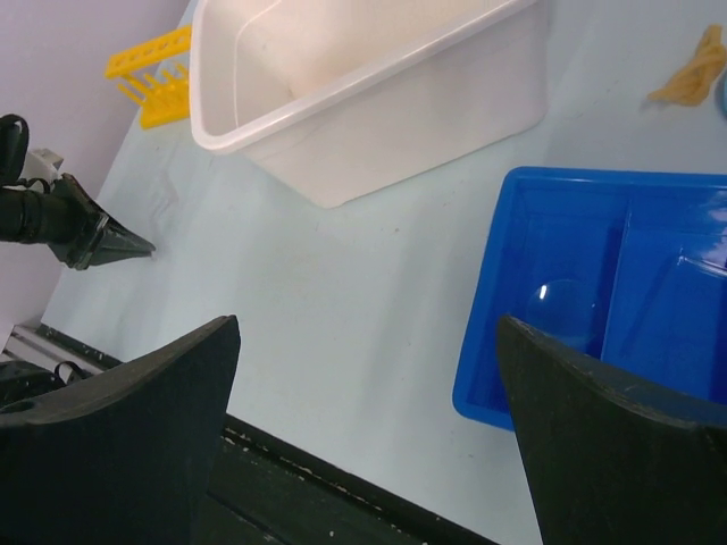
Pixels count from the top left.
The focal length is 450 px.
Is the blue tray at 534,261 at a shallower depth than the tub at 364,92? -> no
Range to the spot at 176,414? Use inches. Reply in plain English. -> Relative to the camera, the spot at 176,414 sits at a depth of 4.0 inches.
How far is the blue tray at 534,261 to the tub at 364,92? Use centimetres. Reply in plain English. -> The 3D distance between the blue tray at 534,261 and the tub at 364,92 comes to 21.0 centimetres.
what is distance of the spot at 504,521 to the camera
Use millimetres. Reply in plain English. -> The camera is separated from the spot at 504,521 by 355 millimetres.
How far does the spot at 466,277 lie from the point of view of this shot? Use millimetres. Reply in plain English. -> The distance from the camera to the spot at 466,277 is 432 millimetres.
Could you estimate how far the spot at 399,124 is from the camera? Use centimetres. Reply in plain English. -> The estimated depth of the spot at 399,124 from the camera is 39.9 centimetres.
